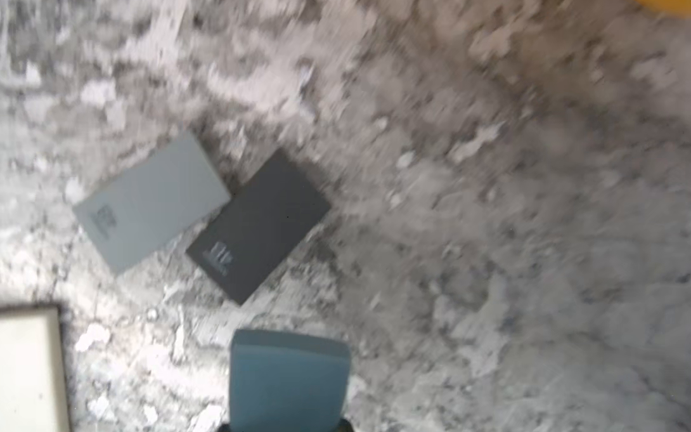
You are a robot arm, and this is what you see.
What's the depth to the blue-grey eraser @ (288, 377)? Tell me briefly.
The depth of the blue-grey eraser @ (288, 377) is 3.3 inches.
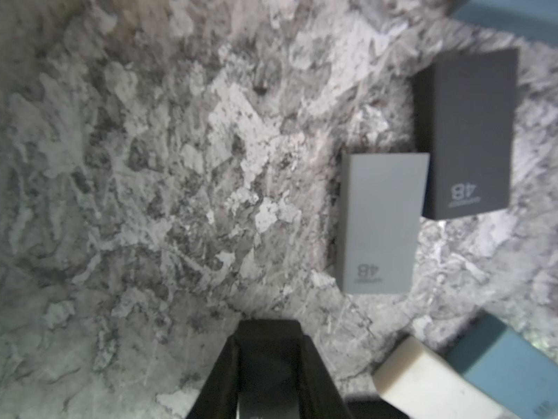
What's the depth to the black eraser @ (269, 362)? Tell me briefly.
The depth of the black eraser @ (269, 362) is 3.0 inches.
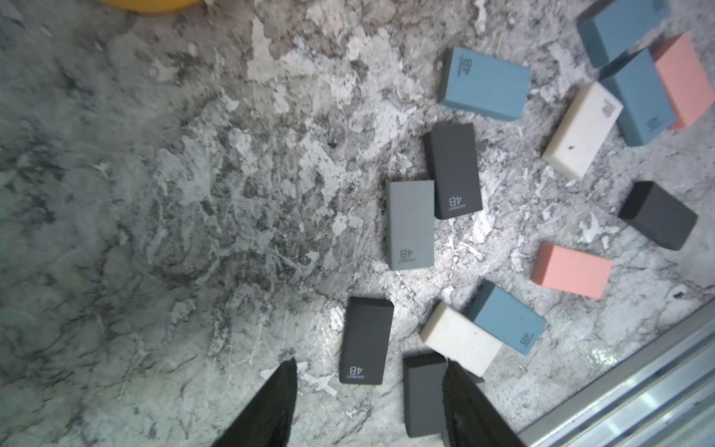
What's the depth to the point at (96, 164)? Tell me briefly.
The depth of the point at (96, 164) is 4.8 inches.
